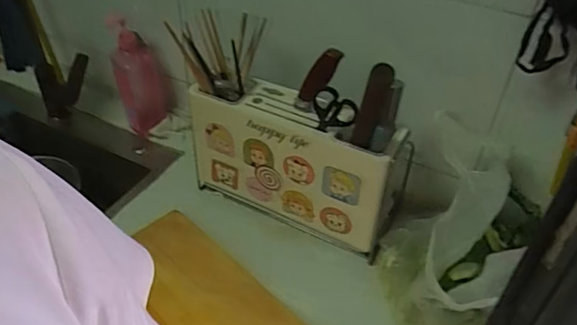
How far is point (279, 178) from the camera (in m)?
0.813
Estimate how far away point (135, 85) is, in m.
1.000
